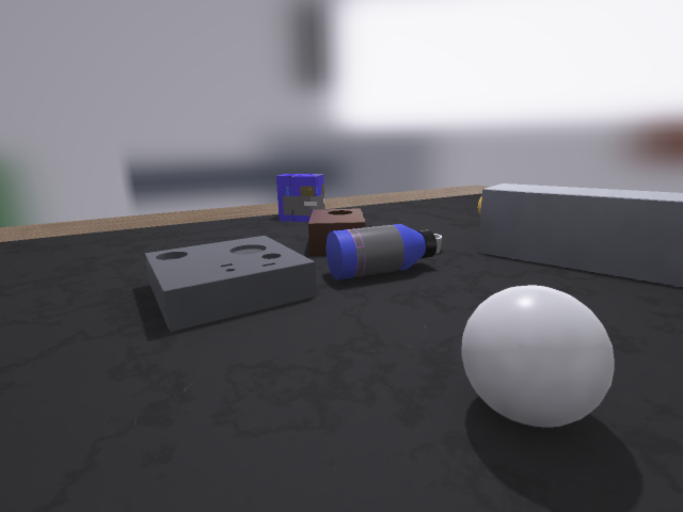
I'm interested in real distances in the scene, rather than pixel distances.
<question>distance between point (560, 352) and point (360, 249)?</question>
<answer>234 mm</answer>
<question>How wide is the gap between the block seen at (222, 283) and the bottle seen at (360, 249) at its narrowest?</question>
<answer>32 mm</answer>
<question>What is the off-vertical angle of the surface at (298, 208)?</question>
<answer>0°</answer>
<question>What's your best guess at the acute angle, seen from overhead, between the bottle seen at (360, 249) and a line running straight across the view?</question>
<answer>21°</answer>
